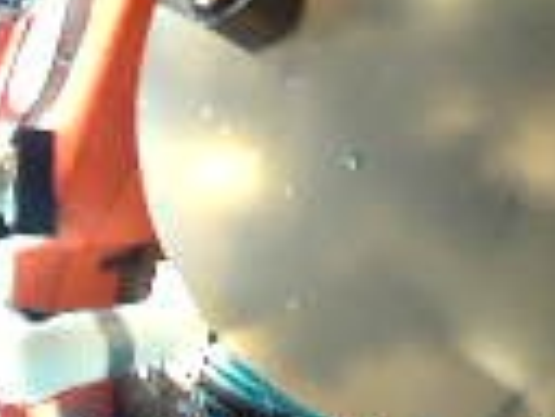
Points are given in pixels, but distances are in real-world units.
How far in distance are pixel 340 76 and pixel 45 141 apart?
109.9 centimetres

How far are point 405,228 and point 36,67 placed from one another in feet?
7.84

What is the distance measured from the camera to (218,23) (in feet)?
0.97

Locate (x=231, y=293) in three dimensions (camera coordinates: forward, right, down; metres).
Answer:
(0.395, -0.052, 0.102)

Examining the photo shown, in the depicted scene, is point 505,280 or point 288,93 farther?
point 288,93

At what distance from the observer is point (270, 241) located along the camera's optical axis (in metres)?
0.36

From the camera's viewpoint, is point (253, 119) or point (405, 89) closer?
point (405, 89)

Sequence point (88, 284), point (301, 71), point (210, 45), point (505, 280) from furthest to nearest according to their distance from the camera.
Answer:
1. point (88, 284)
2. point (210, 45)
3. point (301, 71)
4. point (505, 280)

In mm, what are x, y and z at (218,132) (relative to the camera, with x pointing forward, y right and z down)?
(404, -75, -95)

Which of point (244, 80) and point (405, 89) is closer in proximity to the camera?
point (405, 89)

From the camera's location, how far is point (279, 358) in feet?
1.19

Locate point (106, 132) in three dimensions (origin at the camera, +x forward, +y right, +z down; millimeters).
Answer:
(935, -547, -218)

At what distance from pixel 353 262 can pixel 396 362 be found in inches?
4.10

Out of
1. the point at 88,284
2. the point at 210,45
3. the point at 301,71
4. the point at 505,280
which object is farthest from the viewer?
the point at 88,284

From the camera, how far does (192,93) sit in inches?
16.95

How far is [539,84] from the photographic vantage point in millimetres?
221

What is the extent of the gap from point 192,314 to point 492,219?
42.8cm

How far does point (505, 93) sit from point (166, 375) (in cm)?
63.1

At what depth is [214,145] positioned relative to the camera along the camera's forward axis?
16.08 inches

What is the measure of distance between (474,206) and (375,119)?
12.0 cm

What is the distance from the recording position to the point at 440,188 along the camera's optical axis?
10.78 inches

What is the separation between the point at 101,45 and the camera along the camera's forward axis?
81.9cm

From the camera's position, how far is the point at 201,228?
1.382ft
